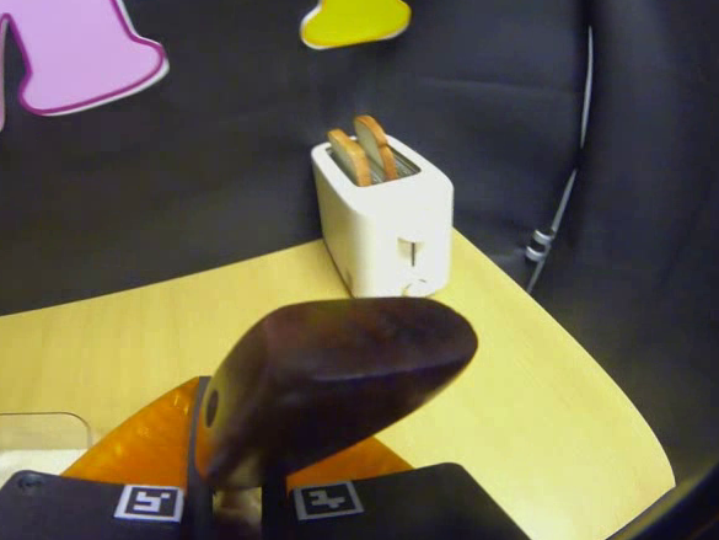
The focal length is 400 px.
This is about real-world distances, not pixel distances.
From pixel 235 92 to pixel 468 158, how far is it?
1.200ft

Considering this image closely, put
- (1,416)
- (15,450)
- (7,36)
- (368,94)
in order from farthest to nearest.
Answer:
1. (368,94)
2. (15,450)
3. (1,416)
4. (7,36)

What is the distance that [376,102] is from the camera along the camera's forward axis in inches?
19.03

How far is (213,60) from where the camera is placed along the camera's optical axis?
32.9 centimetres

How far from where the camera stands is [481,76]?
18.98 inches

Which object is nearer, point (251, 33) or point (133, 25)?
point (133, 25)

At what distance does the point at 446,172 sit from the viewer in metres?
0.59

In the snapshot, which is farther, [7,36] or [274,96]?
[274,96]

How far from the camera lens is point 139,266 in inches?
19.86

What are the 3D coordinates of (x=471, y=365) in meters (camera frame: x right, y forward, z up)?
(0.131, 0.420, -0.121)

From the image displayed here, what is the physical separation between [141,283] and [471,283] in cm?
47.7

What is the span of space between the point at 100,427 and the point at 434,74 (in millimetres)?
650

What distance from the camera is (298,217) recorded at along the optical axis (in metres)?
0.57

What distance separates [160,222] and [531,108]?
0.58 metres

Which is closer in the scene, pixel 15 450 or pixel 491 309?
pixel 15 450

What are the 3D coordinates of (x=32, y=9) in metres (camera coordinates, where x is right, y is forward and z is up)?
(-0.261, 0.177, 0.256)

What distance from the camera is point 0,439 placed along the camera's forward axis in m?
0.25

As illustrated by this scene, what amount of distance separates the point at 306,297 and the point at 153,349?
0.707ft

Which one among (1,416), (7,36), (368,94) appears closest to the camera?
(7,36)

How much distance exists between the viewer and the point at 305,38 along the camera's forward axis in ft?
1.19

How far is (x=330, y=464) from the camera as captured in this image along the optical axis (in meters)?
0.09

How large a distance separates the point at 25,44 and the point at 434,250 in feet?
1.60

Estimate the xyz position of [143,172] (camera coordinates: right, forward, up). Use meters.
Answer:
(-0.246, 0.392, 0.126)
